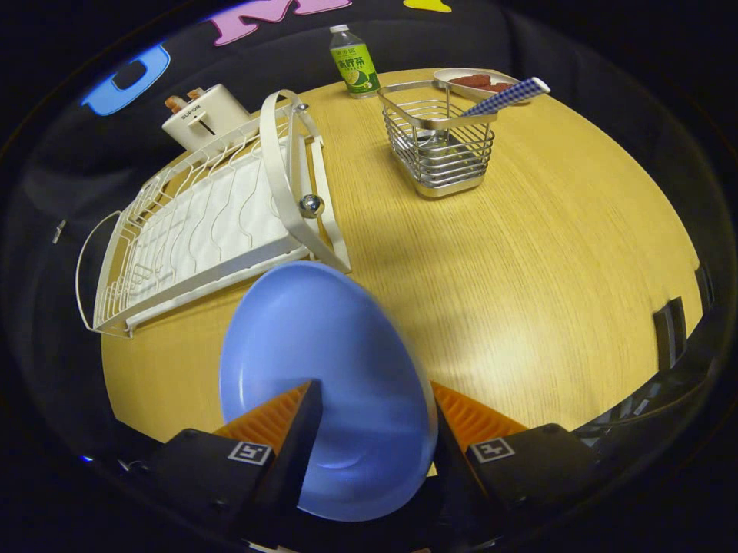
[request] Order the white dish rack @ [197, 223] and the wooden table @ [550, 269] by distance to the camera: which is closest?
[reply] the wooden table
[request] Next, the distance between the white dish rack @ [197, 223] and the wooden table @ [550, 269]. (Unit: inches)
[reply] approximately 16.3 inches
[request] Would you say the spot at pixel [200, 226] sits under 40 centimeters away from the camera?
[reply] yes
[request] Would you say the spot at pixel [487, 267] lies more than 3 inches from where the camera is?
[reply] yes
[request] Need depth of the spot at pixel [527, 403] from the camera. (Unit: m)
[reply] approximately 0.139 meters
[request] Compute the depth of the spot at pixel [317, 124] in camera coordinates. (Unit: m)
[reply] approximately 0.334 meters
